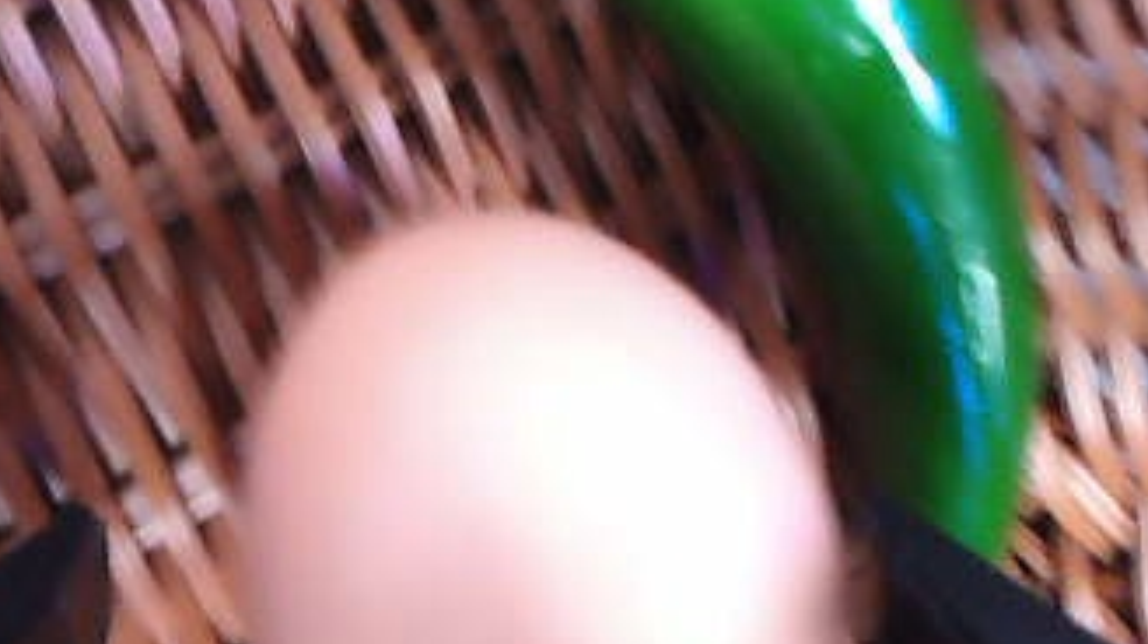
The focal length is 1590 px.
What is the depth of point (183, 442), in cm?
13.9
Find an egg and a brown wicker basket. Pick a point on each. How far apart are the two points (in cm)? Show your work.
Egg: pixel (540, 537), depth ~ 10.7 cm
Brown wicker basket: pixel (5, 29), depth ~ 13.2 cm
Difference across the image ~ 5.7 cm
Depth difference = 13.2 - 10.7 = 2.5 cm
Total distance = sqrt(difference across the image**2 + depth difference**2) = sqrt(5.7**2 + 2.5**2) = 6.2 cm
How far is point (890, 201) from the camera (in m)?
0.125
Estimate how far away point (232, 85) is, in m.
0.137
